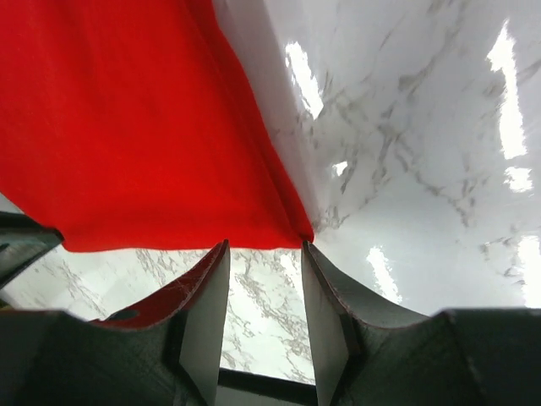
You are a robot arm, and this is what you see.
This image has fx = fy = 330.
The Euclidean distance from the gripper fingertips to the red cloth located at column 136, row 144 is 9.4 cm.
